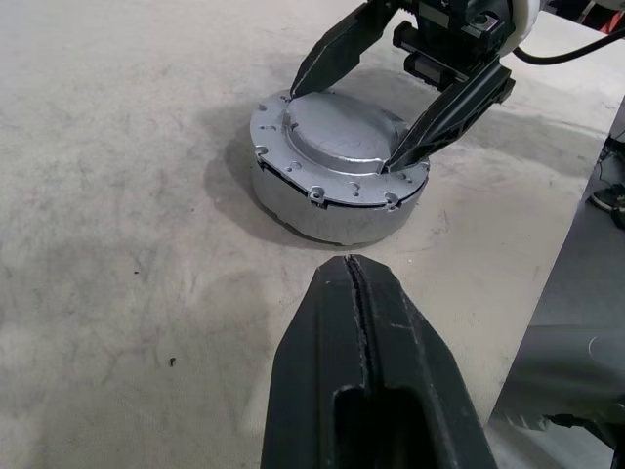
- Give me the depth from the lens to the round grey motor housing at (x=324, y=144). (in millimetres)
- 182 millimetres
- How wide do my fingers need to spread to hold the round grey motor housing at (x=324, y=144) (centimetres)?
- 8.3 centimetres
